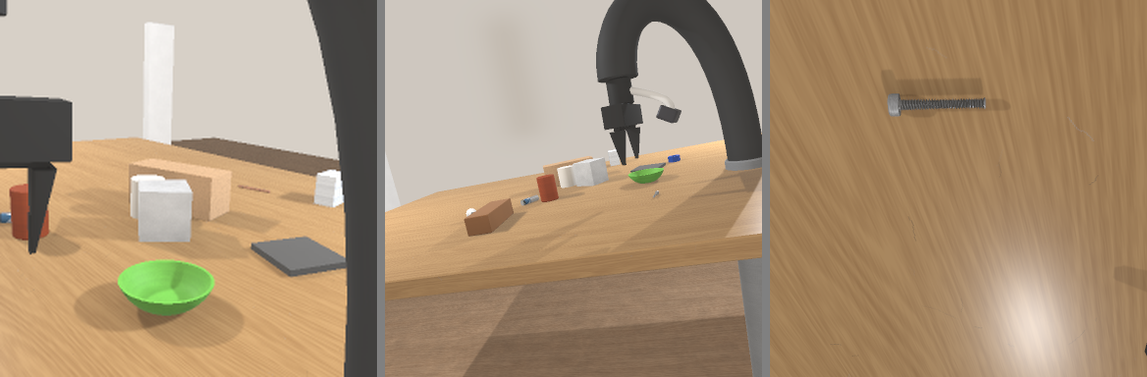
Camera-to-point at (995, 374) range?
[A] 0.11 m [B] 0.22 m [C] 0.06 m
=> B
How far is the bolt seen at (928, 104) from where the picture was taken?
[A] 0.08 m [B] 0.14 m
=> B
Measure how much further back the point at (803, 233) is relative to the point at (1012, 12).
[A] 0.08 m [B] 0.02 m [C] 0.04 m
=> C
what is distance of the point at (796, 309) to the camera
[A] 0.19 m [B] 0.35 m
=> A
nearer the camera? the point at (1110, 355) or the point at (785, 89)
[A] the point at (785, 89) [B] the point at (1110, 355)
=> A
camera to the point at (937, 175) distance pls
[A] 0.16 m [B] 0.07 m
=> A
